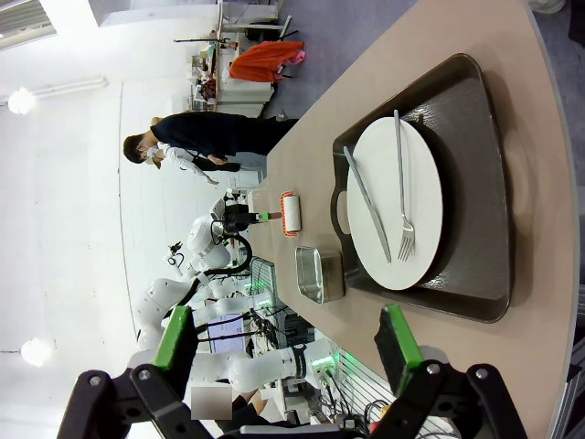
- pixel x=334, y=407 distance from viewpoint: 115.8 cm
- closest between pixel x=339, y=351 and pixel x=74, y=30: pixel x=339, y=351
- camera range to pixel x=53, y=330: 337.4 cm
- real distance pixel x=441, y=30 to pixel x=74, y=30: 424.6 cm
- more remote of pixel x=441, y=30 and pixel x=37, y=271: pixel x=37, y=271
